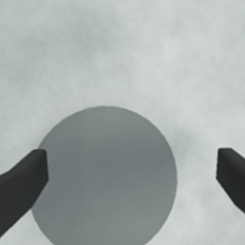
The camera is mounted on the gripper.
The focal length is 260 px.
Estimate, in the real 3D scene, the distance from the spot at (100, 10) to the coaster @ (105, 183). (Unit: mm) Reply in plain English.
About 119 millimeters, straight-line.
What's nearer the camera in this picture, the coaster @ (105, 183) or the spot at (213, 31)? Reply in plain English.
Going with the coaster @ (105, 183).
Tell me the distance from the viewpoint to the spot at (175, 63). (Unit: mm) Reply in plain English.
The depth is 190 millimeters.
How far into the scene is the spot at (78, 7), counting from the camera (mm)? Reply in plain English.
Somewhere near 177 millimeters.
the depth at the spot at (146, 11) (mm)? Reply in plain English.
Somewhere near 188 millimeters.
